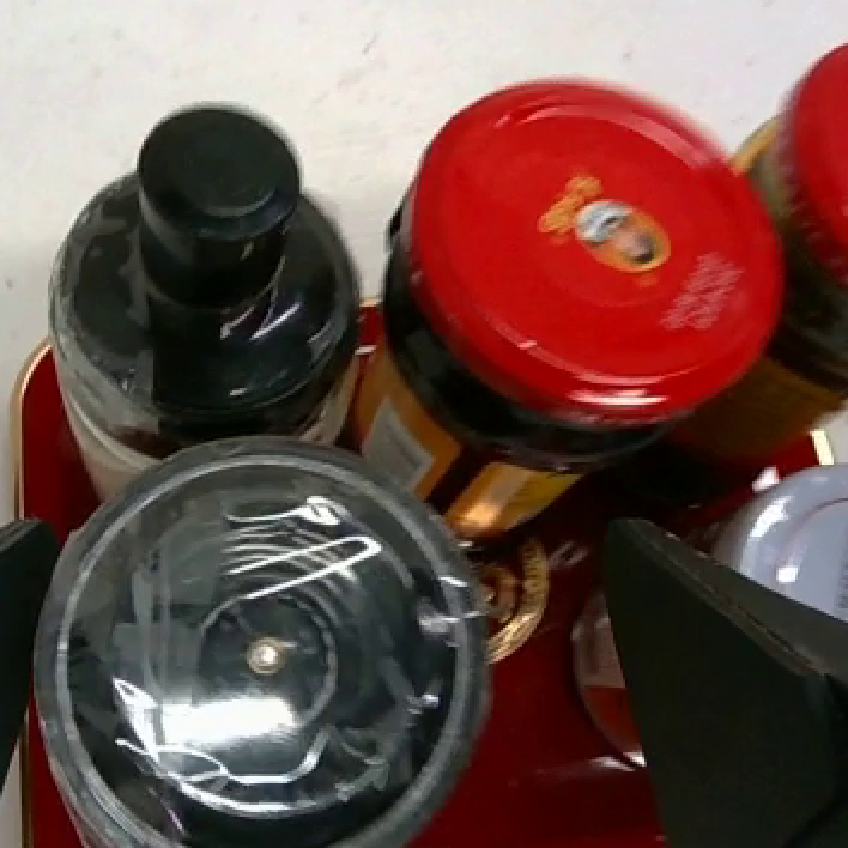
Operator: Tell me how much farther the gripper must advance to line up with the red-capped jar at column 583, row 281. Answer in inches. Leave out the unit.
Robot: 1.4
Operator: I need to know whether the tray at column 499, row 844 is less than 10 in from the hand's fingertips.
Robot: yes
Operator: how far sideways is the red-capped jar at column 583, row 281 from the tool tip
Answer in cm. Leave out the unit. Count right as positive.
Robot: 4.2
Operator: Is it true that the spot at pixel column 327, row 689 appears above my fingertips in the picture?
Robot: no
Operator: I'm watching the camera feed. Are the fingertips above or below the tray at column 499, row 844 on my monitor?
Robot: above
